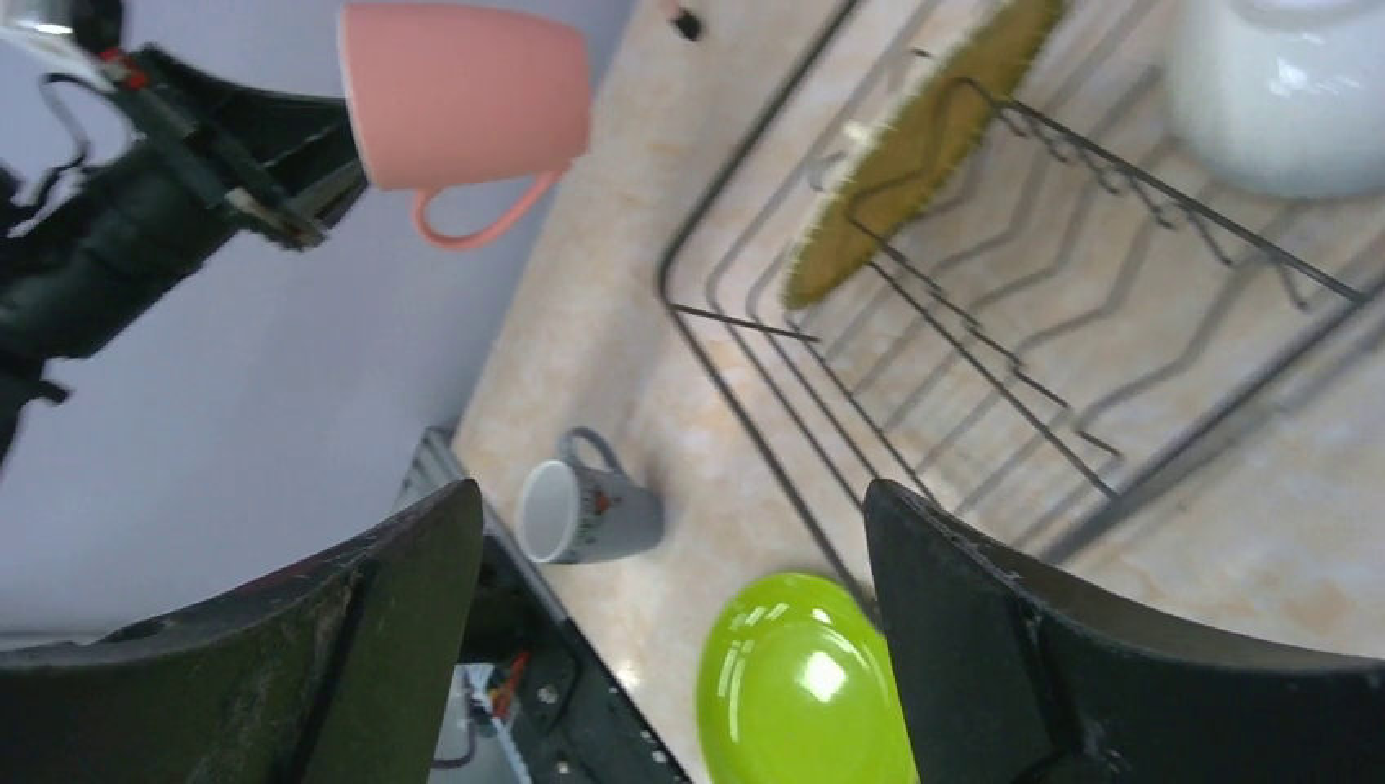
Q1. Tell me the width of the white cup located at (588, 518) in the real world. Report lengths in cm. Digits only.
A1. 8.5

Q2. which of the white cup located at (588, 518) and the pink cup located at (469, 90) does the camera see from farther away
A2. white cup

Q3. For this photo, is the lime-green plate or the dish rack closer to the camera?
A3. dish rack

